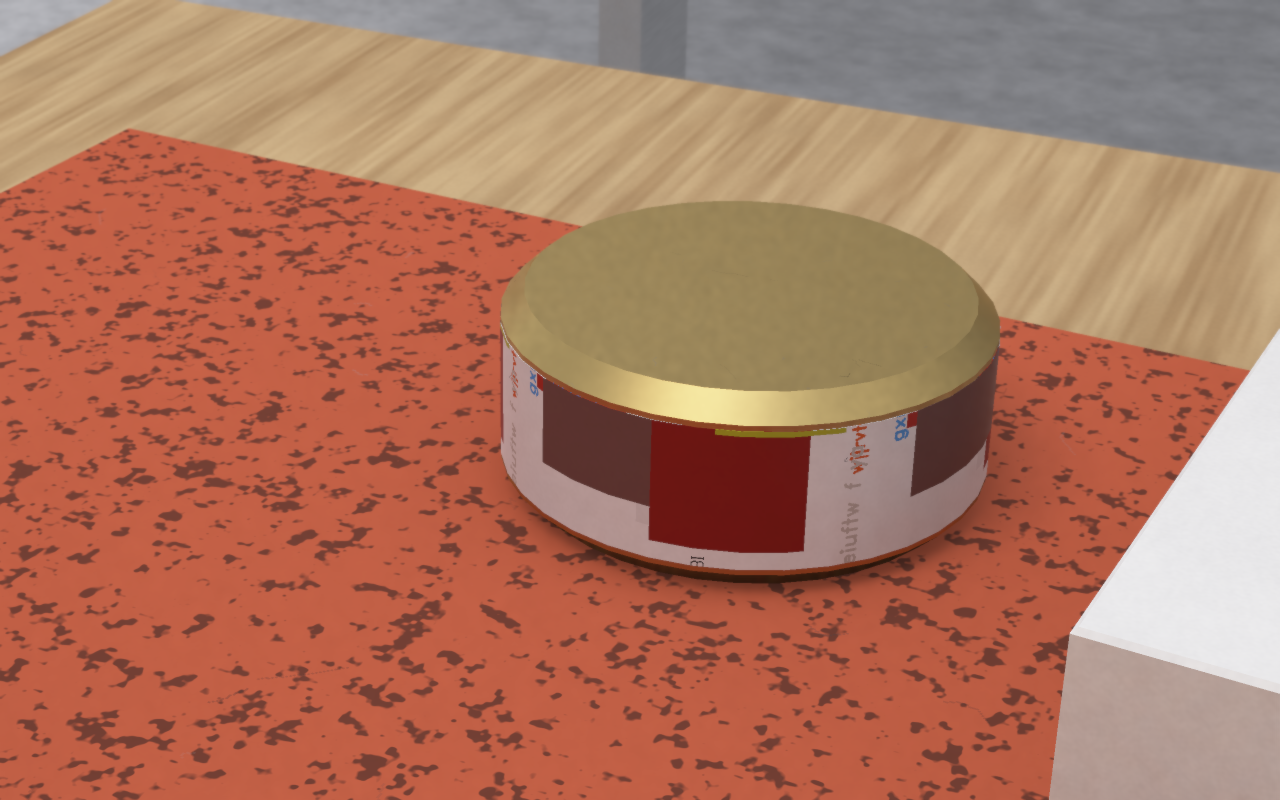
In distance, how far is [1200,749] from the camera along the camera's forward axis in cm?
28.3

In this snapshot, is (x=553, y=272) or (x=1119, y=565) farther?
(x=553, y=272)

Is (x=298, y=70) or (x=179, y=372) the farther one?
(x=298, y=70)

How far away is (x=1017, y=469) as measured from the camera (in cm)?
41.8

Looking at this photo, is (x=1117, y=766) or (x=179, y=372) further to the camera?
(x=179, y=372)

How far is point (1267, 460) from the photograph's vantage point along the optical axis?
32.4 cm

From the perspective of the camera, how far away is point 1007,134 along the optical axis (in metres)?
0.570

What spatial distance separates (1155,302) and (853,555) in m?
0.137

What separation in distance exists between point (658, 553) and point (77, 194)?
20.3cm

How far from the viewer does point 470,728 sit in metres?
0.344

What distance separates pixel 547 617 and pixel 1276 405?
11.6 centimetres

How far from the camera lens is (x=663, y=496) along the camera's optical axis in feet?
1.222

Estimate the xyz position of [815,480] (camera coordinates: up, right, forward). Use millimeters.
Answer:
(-13, 28, 369)

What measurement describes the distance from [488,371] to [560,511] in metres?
0.067

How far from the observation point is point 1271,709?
10.87 inches

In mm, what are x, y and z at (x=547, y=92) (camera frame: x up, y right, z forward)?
(77, -23, 590)

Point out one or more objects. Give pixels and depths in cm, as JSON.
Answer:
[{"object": "can", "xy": [747, 390], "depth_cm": 36.6}]

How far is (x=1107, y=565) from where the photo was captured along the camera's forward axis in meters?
0.389
